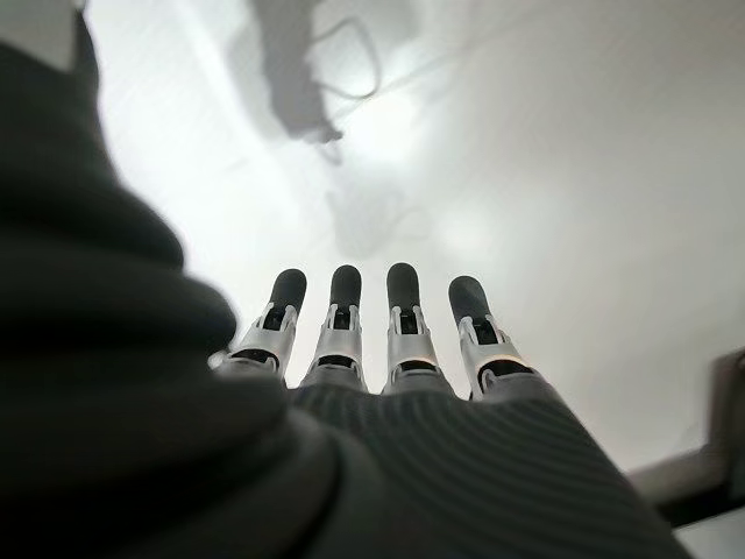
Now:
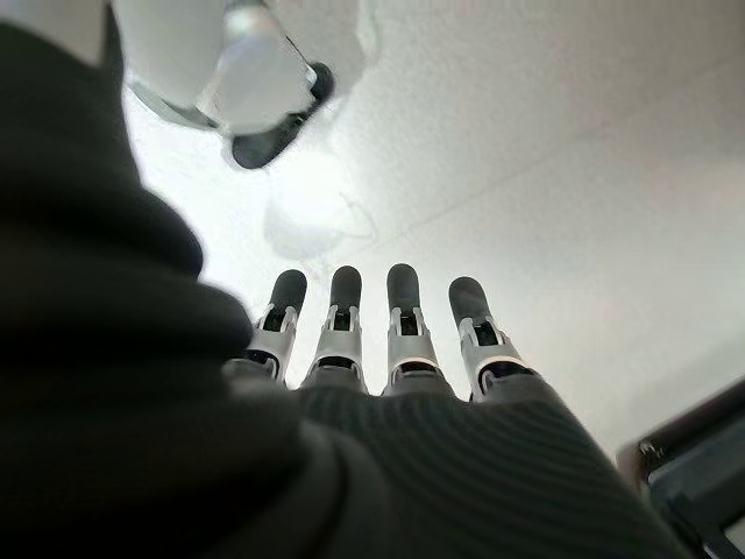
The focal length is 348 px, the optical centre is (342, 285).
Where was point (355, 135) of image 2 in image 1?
out of view
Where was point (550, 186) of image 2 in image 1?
out of view
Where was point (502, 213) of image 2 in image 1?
[635, 27]
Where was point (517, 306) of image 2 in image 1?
[638, 160]
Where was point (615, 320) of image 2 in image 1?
out of view
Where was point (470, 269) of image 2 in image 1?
[586, 101]
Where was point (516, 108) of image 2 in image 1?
out of view
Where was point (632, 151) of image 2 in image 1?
out of view
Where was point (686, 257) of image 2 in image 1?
out of view
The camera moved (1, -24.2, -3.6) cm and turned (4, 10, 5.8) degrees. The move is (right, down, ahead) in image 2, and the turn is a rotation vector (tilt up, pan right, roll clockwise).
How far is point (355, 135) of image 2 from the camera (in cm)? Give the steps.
Same point in image 1: out of view, so can't triangulate
Depth by eye ≈ 52.2 cm
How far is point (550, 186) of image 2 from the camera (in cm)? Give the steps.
Same point in image 1: out of view, so can't triangulate
Depth by eye ≈ 59.8 cm
